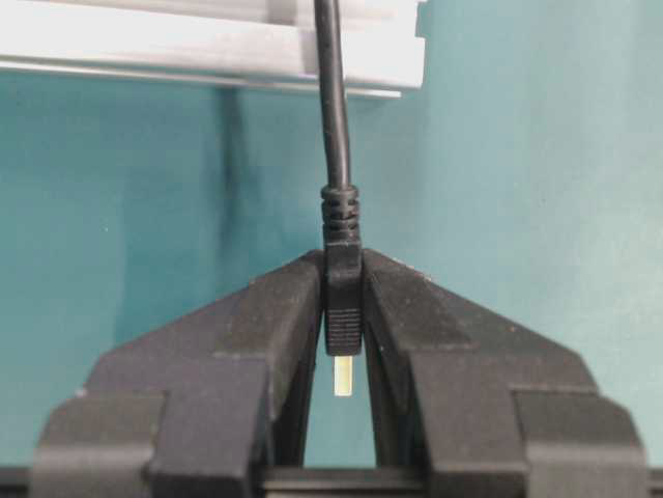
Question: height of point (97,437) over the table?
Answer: 12.0 centimetres

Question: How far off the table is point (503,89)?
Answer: 0.0 centimetres

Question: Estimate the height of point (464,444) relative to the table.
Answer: 12.4 centimetres

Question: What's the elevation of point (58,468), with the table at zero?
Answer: 12.2 centimetres

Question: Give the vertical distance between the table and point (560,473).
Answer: 12.8 centimetres

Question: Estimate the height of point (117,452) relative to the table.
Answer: 12.2 centimetres

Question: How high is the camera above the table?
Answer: 17.5 centimetres

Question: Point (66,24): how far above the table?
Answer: 2.7 centimetres

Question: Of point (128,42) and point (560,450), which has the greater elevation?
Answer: point (560,450)

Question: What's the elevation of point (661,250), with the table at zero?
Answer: 0.0 centimetres

